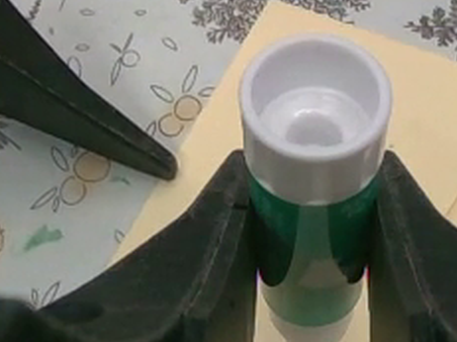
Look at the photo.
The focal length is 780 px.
the small white cap at [315, 91] breadth - 1.8 cm
